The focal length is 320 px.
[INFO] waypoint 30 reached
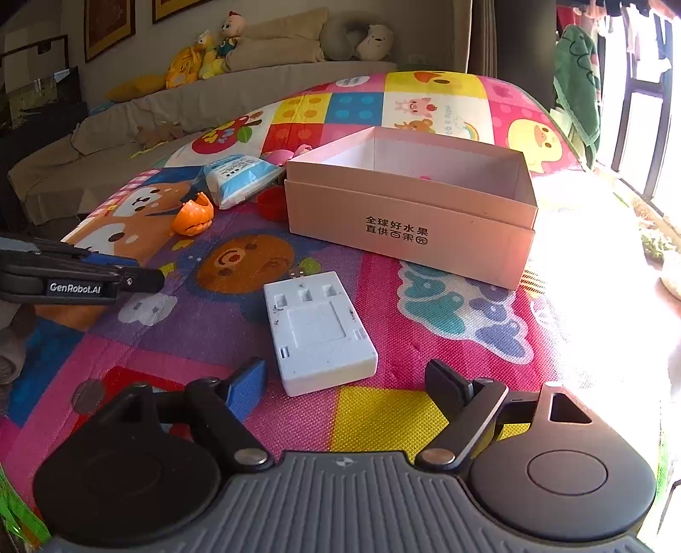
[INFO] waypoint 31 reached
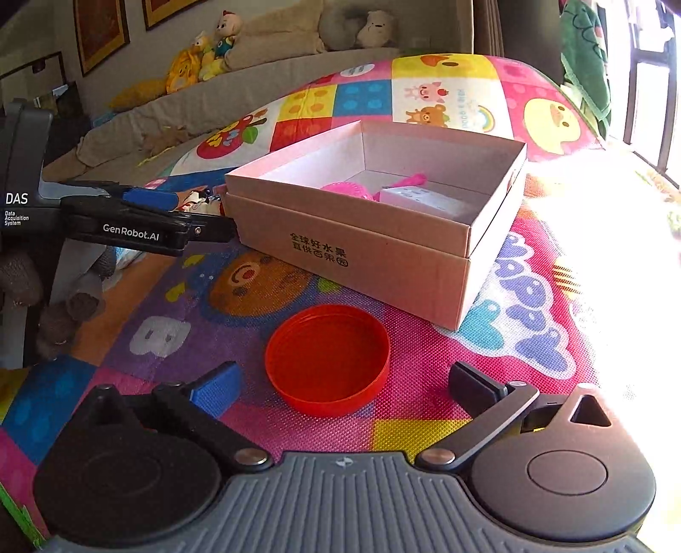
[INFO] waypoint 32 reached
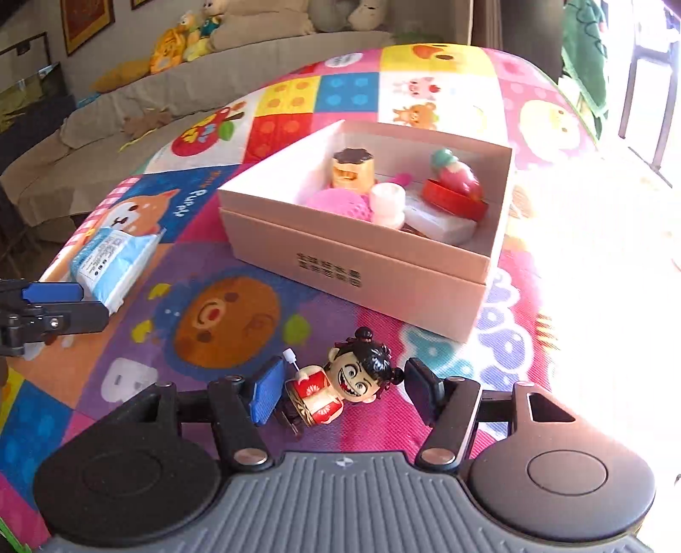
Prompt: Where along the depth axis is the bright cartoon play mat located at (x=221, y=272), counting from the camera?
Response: 25.7cm.

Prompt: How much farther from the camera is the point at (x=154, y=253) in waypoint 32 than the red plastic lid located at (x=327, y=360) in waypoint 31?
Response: 12.5cm.

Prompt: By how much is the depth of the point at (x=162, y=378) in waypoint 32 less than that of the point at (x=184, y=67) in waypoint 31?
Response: 108.9cm.

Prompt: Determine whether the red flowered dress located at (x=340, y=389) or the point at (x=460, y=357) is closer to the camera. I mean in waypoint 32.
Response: The red flowered dress located at (x=340, y=389).

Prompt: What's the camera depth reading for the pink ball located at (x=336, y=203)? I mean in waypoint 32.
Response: 26.1cm.

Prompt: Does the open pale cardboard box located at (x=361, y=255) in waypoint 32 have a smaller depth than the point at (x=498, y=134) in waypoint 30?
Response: Yes.

